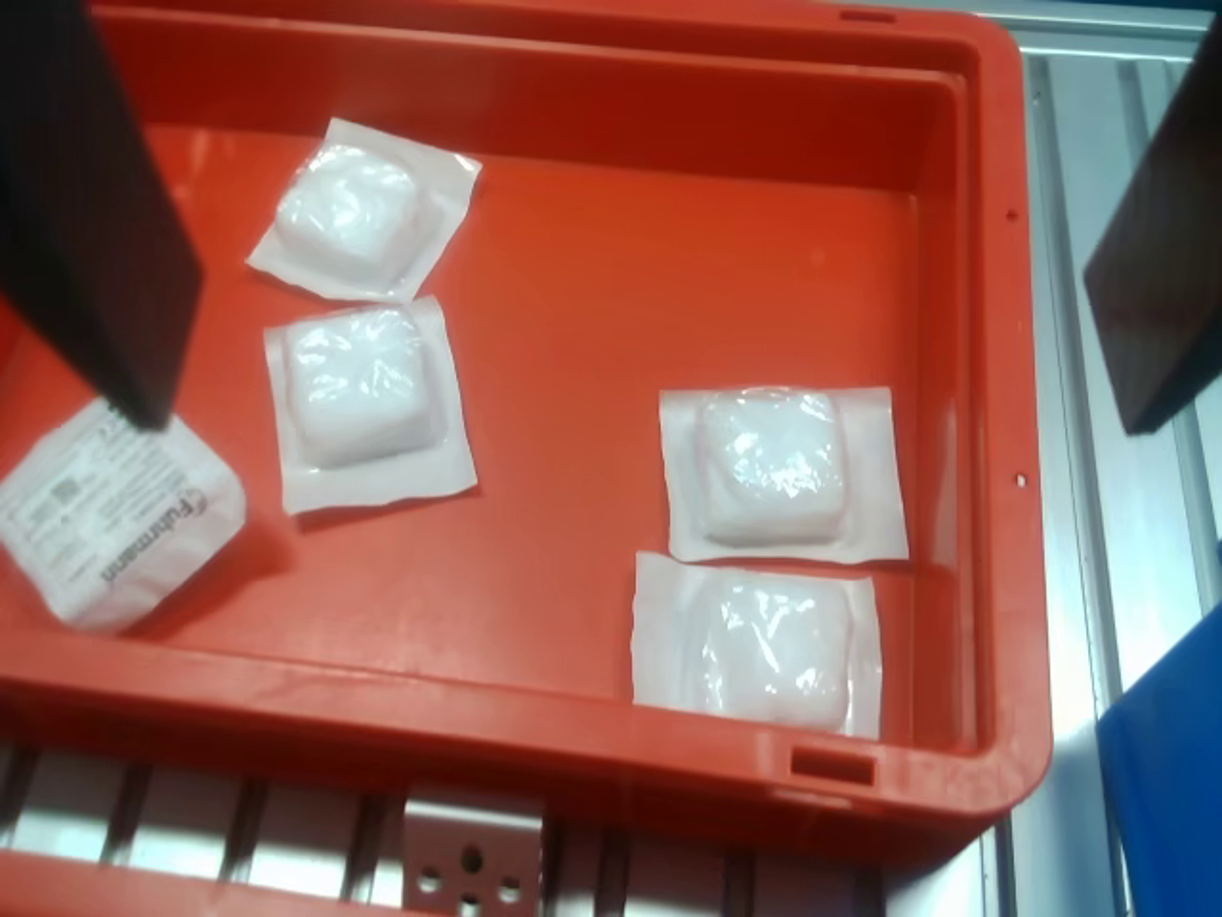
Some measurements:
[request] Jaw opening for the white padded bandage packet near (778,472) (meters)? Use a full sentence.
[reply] A gripper closing on the white padded bandage packet near (778,472) needs an opening of about 0.061m.
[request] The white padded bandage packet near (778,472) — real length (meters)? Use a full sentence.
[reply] End to end, the white padded bandage packet near (778,472) spans about 0.085m.
